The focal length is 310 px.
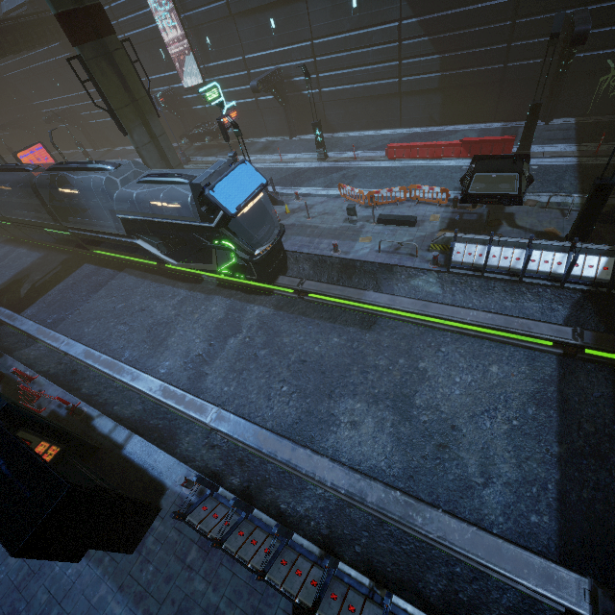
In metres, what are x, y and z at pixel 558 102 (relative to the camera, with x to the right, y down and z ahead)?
(14.42, -11.77, 17.64)

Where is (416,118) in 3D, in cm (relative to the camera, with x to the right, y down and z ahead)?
(774, -1339, 2181)

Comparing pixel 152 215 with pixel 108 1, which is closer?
pixel 152 215

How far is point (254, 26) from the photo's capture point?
22.1 metres

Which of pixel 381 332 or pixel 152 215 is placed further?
pixel 152 215

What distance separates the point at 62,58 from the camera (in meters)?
31.9

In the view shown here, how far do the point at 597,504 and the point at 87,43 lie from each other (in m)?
24.5

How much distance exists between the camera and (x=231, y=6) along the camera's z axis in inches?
853

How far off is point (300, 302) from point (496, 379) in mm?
8207

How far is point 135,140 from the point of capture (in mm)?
16531

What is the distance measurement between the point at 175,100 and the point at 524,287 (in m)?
32.9

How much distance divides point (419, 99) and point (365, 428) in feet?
71.9

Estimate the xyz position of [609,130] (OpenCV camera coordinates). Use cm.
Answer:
(1603, -941, 1631)

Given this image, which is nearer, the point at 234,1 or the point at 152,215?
the point at 152,215

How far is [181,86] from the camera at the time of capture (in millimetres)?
28141

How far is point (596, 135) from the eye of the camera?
53.5 feet

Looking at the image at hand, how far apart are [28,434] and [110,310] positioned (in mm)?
9963

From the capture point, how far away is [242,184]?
1175cm

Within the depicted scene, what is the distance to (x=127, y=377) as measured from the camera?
1259 cm

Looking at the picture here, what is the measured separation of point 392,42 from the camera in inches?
762

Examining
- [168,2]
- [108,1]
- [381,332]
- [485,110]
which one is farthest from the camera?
[108,1]

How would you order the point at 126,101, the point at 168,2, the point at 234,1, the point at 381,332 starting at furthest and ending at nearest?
the point at 168,2, the point at 234,1, the point at 126,101, the point at 381,332

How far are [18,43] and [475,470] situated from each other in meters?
44.1
